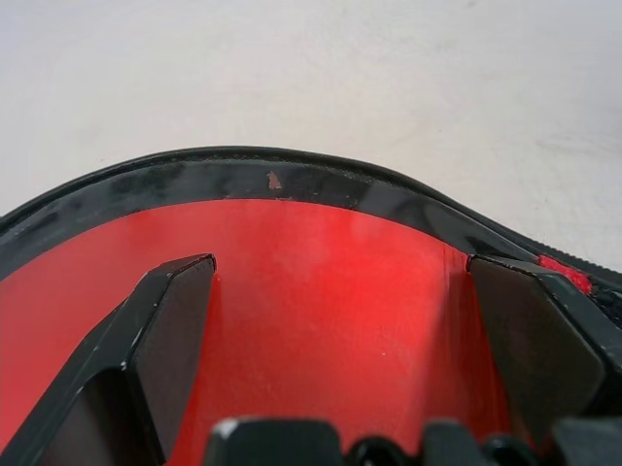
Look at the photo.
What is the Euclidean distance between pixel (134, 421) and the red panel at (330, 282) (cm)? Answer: The distance is about 5.9 centimetres.
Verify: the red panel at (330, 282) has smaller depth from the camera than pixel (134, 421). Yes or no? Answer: No
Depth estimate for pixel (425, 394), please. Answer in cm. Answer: Close to 9.0 centimetres.
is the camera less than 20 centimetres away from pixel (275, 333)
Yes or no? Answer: Yes
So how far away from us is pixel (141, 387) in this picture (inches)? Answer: Estimated at 2.4 inches.
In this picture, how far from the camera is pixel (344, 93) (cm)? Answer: 19.5 centimetres or so.
